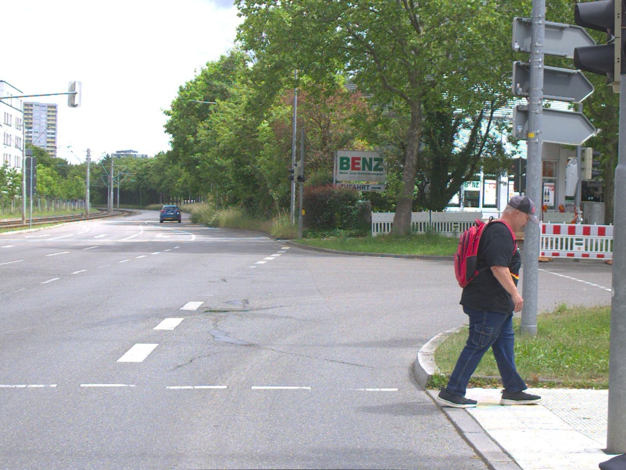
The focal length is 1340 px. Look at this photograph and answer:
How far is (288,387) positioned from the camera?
11.3 meters

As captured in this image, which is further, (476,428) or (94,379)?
(94,379)

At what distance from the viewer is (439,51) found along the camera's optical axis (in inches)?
1721

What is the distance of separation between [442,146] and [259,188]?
23.3 meters

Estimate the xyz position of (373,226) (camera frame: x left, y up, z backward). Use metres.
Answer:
(-2.42, 0.36, -53.75)

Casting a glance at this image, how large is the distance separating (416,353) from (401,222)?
117ft

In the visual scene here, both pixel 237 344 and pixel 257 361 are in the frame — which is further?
pixel 237 344

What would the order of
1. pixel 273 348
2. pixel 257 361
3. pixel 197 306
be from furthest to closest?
pixel 197 306
pixel 273 348
pixel 257 361

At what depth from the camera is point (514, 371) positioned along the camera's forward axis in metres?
9.93

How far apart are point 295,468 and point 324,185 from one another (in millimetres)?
47161

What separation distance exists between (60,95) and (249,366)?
41.5m

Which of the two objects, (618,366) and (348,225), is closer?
(618,366)

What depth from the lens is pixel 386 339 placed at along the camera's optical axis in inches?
596

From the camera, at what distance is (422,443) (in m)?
8.79

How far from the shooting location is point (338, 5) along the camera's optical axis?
43.1 meters

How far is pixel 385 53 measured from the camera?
45.6 metres

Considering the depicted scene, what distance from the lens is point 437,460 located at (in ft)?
27.0

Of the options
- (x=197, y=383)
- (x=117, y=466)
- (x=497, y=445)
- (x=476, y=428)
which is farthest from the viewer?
(x=197, y=383)

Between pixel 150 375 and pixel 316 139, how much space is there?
47228 mm

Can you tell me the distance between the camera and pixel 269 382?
1150 cm

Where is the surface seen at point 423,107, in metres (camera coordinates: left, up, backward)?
(-3.85, 4.43, -46.84)

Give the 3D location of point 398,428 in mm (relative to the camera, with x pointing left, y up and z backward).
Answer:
(-594, -1329, -9307)

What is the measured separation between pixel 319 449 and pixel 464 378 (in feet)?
5.64
